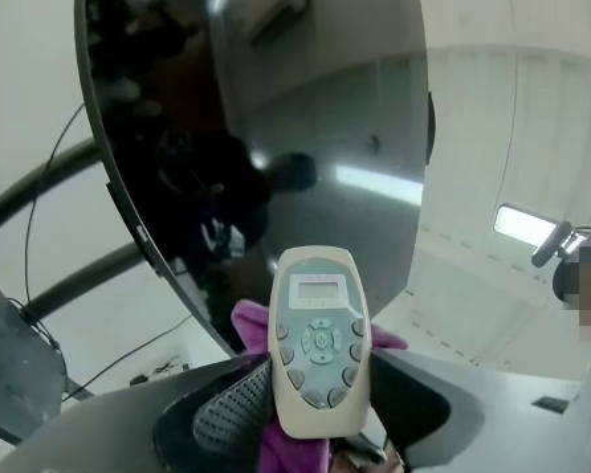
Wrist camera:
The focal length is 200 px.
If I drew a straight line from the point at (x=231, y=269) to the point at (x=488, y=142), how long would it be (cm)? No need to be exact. Approximately 120 centimetres.
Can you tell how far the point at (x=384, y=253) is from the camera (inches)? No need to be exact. Estimated at 22 inches.
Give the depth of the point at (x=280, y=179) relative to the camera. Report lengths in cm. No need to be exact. Around 31 centimetres.
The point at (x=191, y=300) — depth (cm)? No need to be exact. Somewhere near 29 centimetres.
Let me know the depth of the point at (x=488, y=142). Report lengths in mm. 665 millimetres or so.
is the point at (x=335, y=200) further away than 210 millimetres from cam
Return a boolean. True
